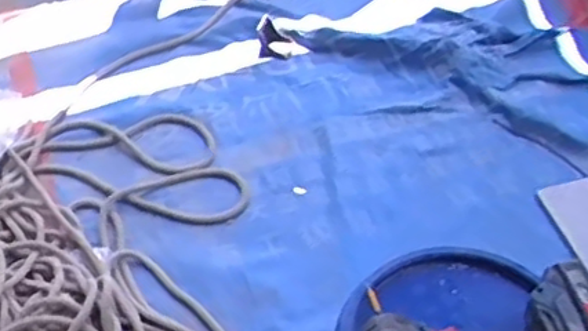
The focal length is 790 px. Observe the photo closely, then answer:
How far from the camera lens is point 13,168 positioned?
1.311 meters

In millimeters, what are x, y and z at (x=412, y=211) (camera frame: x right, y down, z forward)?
(181, 71, 1224)

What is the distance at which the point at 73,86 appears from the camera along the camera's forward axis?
57.20 inches

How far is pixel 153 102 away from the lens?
1425mm

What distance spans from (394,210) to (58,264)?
520 mm

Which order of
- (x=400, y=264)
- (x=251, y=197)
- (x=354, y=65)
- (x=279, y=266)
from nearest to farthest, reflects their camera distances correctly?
1. (x=400, y=264)
2. (x=279, y=266)
3. (x=251, y=197)
4. (x=354, y=65)

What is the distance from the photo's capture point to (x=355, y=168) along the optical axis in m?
1.309

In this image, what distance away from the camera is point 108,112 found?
4.619ft

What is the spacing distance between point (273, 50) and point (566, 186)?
59.7 cm

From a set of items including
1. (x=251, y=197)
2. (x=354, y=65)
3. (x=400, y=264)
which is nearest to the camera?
(x=400, y=264)

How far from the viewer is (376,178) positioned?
4.241 ft

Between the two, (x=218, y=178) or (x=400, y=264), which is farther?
(x=218, y=178)

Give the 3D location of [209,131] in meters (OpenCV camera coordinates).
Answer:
(-0.149, -0.059, 1.379)

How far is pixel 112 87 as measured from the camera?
1.468 meters

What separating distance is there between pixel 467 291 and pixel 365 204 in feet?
1.304

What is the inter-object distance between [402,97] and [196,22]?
1.491 ft

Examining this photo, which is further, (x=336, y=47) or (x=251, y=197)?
(x=336, y=47)

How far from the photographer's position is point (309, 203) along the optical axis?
49.57 inches

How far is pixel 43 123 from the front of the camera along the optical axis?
4.570ft

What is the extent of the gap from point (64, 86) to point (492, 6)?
790mm

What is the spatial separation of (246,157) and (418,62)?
1.179 feet

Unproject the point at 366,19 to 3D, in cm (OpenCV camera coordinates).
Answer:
(14.0, -28.4, 156.3)

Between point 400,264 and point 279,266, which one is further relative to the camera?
point 279,266
